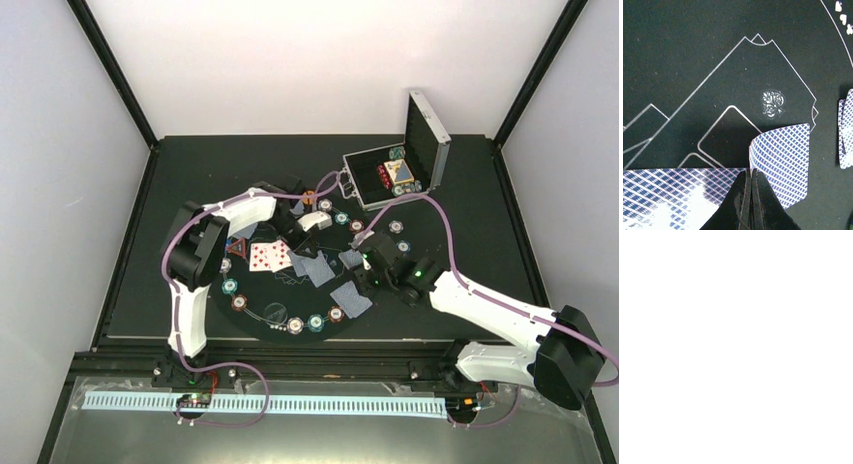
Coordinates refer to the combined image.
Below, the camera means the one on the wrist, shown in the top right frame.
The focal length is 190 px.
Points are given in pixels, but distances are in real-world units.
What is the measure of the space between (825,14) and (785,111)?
82 millimetres

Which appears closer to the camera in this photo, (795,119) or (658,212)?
(658,212)

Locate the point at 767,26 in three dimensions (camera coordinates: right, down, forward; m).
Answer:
(0.019, -0.057, 0.119)

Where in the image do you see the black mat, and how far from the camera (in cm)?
(693, 63), 10.3 cm

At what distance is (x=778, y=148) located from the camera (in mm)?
127

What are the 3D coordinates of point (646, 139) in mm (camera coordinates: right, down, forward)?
(-46, 12, 97)

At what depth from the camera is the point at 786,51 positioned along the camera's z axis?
12.8 cm

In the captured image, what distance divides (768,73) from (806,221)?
12.7cm

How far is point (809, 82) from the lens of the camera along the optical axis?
0.457 ft

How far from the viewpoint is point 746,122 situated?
120 millimetres

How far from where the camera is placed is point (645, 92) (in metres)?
0.095

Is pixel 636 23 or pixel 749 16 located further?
pixel 749 16

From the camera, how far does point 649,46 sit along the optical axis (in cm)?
9.3

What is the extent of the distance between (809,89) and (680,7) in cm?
10.0

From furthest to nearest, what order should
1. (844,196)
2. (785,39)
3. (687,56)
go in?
(844,196), (785,39), (687,56)

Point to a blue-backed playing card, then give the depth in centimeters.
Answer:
(783, 153), 13.0 centimeters

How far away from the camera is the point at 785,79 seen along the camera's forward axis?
0.129m

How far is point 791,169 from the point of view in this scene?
13.6 cm

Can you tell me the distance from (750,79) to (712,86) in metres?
0.025
